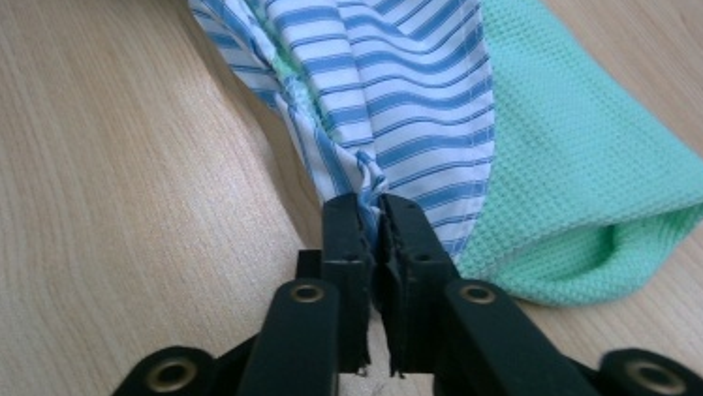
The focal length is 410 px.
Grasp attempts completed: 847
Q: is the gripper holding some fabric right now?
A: Yes, it has fabric pinched between its fingers.
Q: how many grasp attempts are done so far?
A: 847 grasp attempts have been completed.
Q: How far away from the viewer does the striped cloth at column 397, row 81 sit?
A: about 121 millimetres
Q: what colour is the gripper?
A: Black
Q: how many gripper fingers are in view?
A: Two
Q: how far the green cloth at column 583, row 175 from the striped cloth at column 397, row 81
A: about 77 millimetres
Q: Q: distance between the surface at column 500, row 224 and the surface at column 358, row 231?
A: about 48 millimetres
